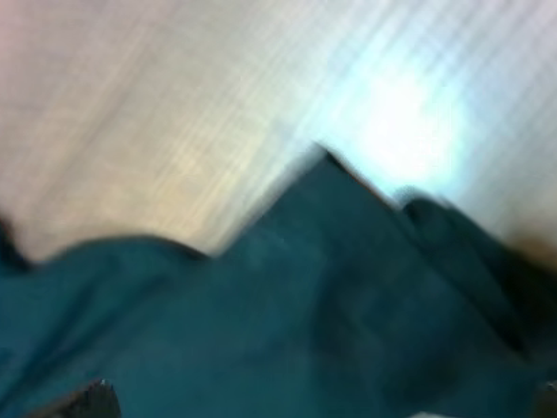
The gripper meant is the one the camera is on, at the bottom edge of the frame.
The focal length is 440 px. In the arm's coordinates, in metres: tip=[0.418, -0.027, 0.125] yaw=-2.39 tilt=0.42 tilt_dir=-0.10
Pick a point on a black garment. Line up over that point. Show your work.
Black garment: pixel (364, 318)
Where the gripper would land: (399, 282)
Error right in the image: about -0.017 m
Error up in the image: about -0.020 m
Image right, in the arm's axes = (cos(yaw), sin(yaw)) = (cos(-2.39), sin(-2.39)) = (-0.731, -0.683)
Image up, in the arm's axes = (-sin(yaw), cos(yaw)) = (0.683, -0.731)
Move = error right * image right + error up * image up = -0.017 * (-0.731, -0.683) + (-0.020) * (0.683, -0.731) = (-0.001, 0.026) m
Target = tip + move = (0.418, -0.027) + (-0.001, 0.026) = (0.417, -0.001) m
Distance to move = sqrt((-0.001)^2 + 0.026^2) = 0.026 m
Lined up before the move (within 0.02 m)? 0.026 >= 0.02, so no
